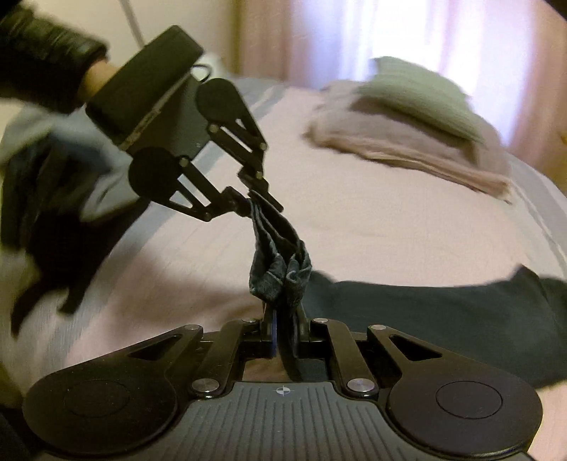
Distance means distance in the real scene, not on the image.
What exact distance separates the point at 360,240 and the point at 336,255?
2.61 inches

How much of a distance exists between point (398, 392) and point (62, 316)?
1.502 feet

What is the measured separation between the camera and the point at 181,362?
68 millimetres

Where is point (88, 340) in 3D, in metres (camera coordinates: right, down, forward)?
(-0.266, 0.140, 0.289)

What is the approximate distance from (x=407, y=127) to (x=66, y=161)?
2.776 ft

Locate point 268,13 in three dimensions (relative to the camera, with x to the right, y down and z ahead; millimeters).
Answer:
(-48, -1399, 1176)

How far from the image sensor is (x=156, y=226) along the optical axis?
17.83 inches

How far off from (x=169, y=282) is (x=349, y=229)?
0.33 metres

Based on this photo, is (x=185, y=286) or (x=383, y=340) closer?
(x=383, y=340)

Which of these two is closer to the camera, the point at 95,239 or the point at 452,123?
the point at 95,239

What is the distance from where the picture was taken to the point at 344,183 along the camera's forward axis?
0.60 m

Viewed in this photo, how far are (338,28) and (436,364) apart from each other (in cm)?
166.0

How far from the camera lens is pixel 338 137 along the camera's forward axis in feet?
2.24

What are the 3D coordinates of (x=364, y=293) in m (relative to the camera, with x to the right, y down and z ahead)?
(0.127, 0.073, 0.363)

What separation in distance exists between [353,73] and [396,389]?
1.65 m

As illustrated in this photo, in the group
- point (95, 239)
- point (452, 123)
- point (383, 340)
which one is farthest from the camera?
point (452, 123)

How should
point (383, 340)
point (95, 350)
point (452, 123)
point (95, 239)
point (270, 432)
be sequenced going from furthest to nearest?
point (452, 123), point (95, 239), point (95, 350), point (383, 340), point (270, 432)

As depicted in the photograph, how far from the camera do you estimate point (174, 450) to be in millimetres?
36

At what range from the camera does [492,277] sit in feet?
1.32

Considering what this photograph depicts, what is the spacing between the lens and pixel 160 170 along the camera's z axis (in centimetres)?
17.5

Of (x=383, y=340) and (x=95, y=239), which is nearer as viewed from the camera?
(x=383, y=340)

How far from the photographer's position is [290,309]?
10.4 centimetres

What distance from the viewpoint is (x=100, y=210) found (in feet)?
1.40
